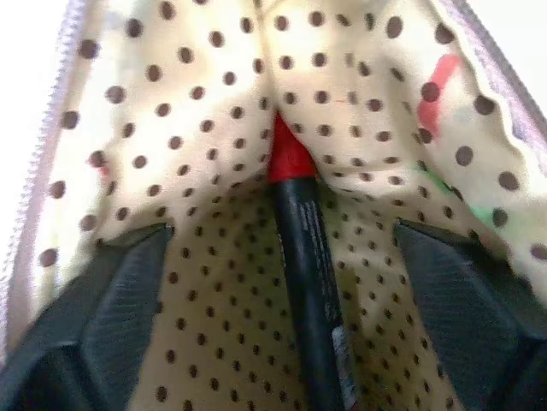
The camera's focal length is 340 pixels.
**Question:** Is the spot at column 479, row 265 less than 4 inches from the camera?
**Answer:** yes

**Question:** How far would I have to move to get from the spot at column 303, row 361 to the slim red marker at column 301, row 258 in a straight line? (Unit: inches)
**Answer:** 1.5 inches

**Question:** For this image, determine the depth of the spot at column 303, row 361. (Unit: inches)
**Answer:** 4.7 inches

